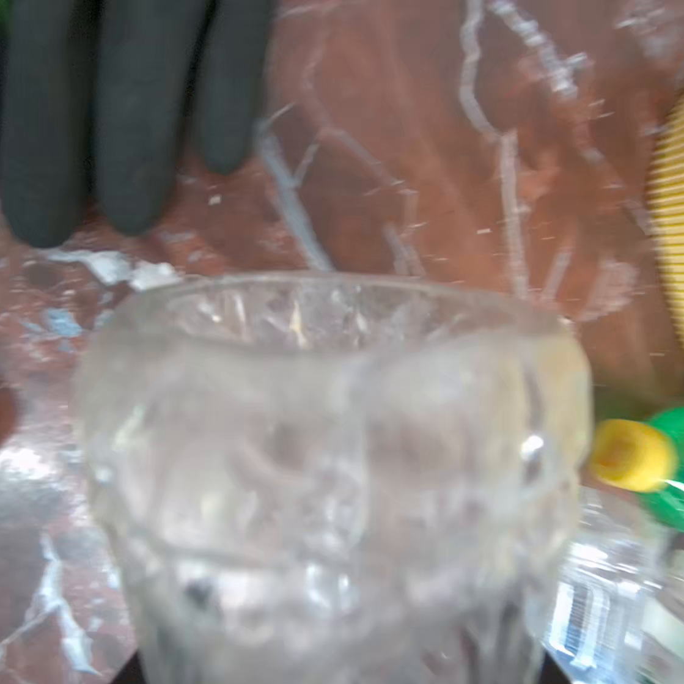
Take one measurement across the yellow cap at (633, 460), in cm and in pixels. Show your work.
Actual size ≈ 2.9 cm
Edge pixels: (628, 490), (641, 423)
Size in pixels = √((641 - 628)² + (490 - 423)²) = 68 px
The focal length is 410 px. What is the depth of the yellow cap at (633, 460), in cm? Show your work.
Depth = focal length · actual size / size in pixels = 410 · 2.9 / 68 = 17.5 cm
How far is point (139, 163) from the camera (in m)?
0.123
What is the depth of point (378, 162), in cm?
16.7
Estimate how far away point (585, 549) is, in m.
0.167
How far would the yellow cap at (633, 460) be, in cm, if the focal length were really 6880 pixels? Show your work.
Depth = focal length · actual size / size in pixels = 6880 · 2.9 / 68 = 293.4 cm
